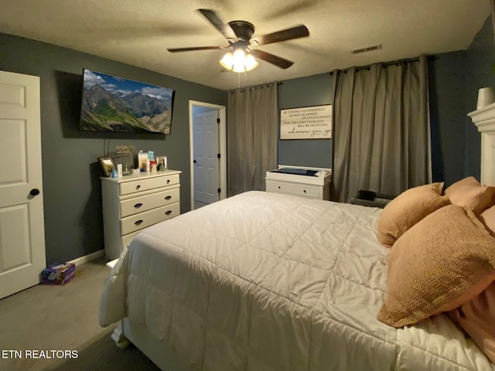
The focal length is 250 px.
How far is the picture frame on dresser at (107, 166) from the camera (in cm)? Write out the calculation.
Opposite edges: (103, 157), (111, 176)
Physical size ≈ 24.9 cm
Size in the image = √((111 − 103)² + (176 − 157)²) = 21 px
Distance = focal length × physical size / size in the image = 250 × 24.9 / 21 = 296.4 cm
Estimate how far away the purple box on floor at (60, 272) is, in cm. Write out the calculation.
Opposite edges: (40, 275), (75, 273)
Physical size ≈ 34.9 cm
Size in the image = √((75 − 40)² + (275 − 273)²) = 35 px
Distance = focal length × physical size / size in the image = 250 × 34.9 / 35 = 249.3 cm
